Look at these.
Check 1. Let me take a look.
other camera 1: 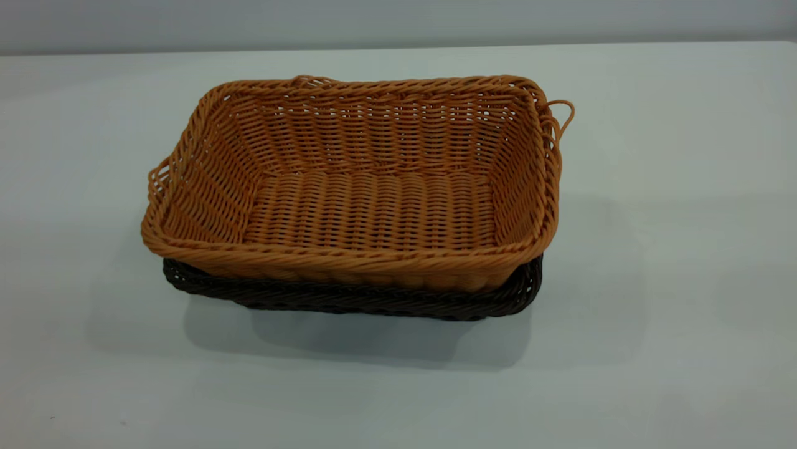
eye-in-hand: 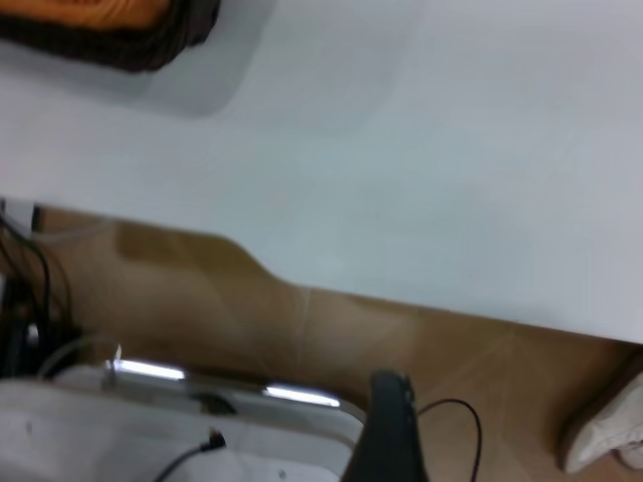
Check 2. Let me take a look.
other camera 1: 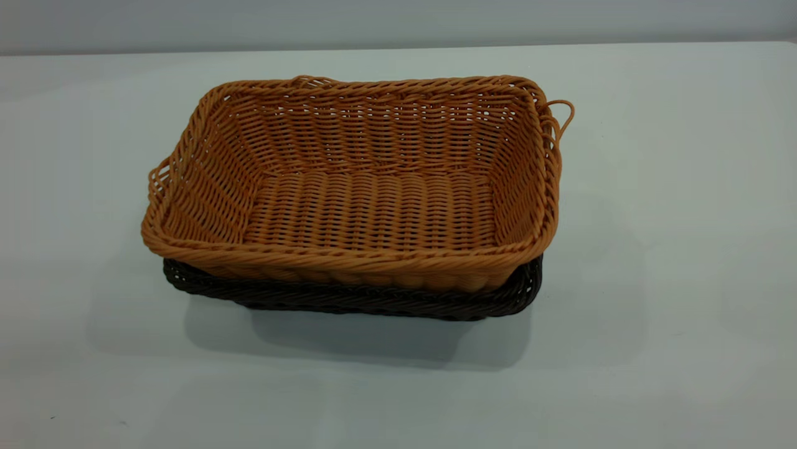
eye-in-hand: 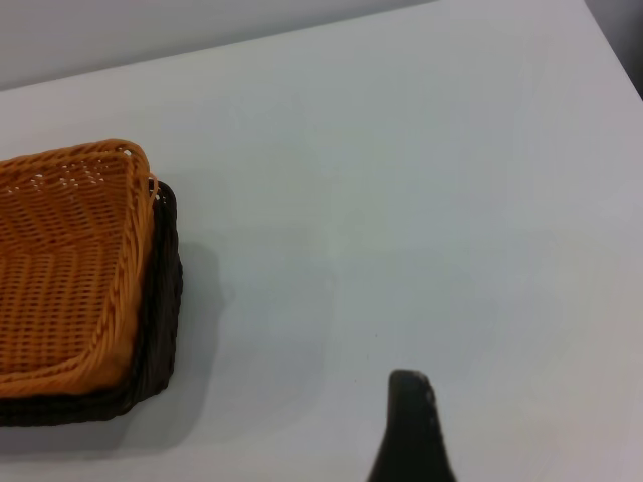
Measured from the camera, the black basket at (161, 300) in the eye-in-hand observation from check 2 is forty-six centimetres away.
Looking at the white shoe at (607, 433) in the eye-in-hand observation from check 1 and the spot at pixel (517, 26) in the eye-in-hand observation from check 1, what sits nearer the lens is the spot at pixel (517, 26) in the eye-in-hand observation from check 1.
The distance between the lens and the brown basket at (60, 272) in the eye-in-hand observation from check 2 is fifty-seven centimetres.
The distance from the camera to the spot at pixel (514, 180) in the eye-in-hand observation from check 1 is forty centimetres.
